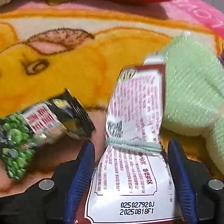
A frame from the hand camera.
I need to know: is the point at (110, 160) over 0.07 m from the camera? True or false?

true

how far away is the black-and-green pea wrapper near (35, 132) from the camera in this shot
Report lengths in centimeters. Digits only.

13.7

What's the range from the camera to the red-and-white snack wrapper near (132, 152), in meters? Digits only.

0.104

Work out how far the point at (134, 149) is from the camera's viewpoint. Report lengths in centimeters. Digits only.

10.3

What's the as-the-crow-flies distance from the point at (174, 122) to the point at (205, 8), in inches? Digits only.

13.7

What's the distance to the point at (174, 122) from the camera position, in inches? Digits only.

5.8

